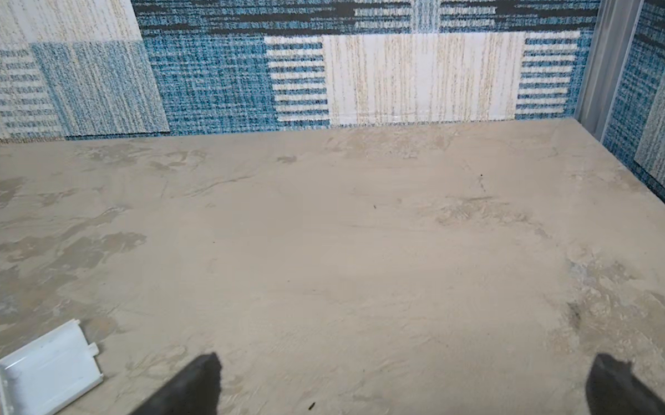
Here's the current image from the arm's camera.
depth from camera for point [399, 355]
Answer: 23.9 centimeters
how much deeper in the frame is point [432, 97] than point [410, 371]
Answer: 24.7 centimeters
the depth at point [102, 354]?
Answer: 27.3 centimeters
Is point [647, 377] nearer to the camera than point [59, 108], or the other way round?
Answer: point [647, 377]
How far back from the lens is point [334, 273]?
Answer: 29.7 centimeters
